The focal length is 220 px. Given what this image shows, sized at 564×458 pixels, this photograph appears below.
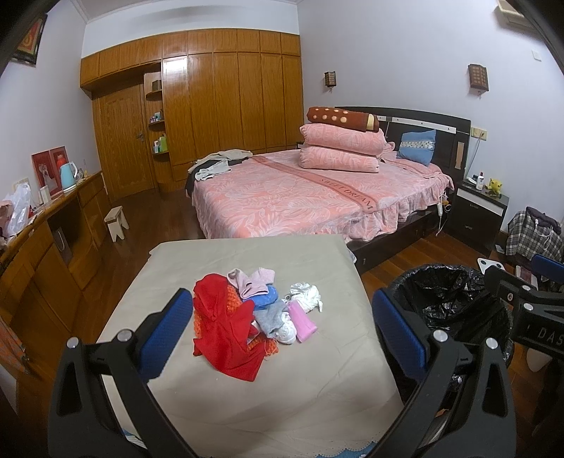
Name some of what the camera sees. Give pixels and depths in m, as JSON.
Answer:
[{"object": "cloth-covered table", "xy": [282, 379], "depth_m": 0.282}, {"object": "pink mask", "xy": [301, 322], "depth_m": 0.362}, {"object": "crumpled white tissue", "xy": [306, 293], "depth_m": 0.415}, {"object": "red cloth", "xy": [226, 338], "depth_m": 0.288}]

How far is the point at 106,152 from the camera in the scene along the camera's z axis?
2.578 meters

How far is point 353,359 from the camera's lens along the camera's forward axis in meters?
0.303

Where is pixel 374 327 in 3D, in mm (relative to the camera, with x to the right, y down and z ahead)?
(176, 187, 365)

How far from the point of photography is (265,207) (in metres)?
0.987

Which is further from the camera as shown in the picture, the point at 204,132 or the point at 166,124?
the point at 204,132

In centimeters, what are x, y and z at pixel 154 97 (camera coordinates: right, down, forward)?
(-198.1, -204.9, 241.1)

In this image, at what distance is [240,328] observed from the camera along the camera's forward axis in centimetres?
29.3

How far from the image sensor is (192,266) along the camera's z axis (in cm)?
55.3

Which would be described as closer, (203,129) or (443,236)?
(443,236)

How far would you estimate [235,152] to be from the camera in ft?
6.781

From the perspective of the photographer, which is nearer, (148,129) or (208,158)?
(208,158)

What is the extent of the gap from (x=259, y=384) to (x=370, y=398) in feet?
0.571

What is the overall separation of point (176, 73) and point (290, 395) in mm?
3563

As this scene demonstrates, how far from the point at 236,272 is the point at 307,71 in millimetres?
3915

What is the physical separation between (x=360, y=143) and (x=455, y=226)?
110.8 cm

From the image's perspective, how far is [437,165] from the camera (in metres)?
1.669

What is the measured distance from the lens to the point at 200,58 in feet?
7.474
